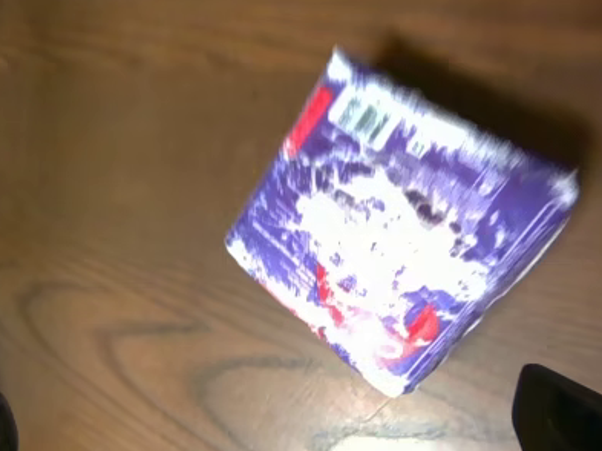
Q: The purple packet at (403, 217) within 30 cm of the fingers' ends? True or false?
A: True
